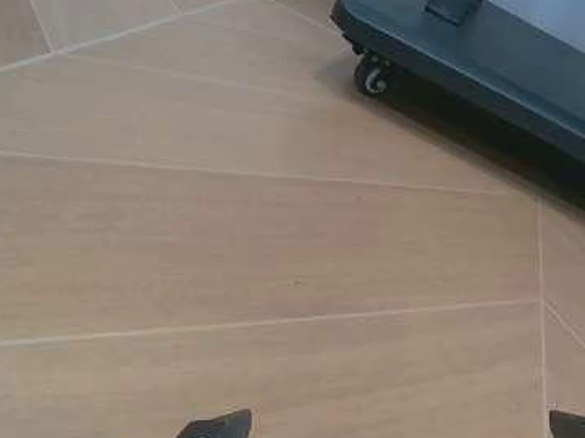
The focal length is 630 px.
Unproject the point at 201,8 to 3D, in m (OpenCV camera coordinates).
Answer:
(-0.091, -0.215, 0.690)

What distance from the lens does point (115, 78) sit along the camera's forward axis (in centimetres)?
49.0

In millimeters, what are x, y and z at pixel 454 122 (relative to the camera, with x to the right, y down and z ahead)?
(180, -107, 695)

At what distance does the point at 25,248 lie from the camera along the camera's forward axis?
0.313 metres

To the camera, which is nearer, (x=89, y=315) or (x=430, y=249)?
(x=89, y=315)

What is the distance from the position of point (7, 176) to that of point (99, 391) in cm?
14.9

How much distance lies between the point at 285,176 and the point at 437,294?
0.451ft

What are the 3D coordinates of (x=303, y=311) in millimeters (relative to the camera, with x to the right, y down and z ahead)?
(6, 50, 342)

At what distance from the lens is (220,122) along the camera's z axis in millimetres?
494

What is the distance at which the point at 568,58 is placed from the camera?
0.792 metres

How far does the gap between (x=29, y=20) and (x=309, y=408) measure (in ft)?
1.282

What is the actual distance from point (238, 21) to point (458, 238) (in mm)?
366

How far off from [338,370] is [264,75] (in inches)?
14.20

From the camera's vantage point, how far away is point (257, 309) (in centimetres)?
33.0

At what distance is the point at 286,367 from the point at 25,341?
0.113 meters

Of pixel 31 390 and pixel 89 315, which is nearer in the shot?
pixel 31 390

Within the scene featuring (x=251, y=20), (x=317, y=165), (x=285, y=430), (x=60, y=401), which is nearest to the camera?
(x=60, y=401)

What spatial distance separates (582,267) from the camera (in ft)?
1.679

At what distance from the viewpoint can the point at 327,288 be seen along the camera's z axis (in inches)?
14.41

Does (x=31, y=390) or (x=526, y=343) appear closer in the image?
(x=31, y=390)

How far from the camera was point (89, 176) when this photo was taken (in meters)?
0.378

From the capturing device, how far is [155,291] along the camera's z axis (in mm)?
318

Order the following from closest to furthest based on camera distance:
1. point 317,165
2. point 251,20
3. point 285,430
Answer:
point 285,430 → point 317,165 → point 251,20
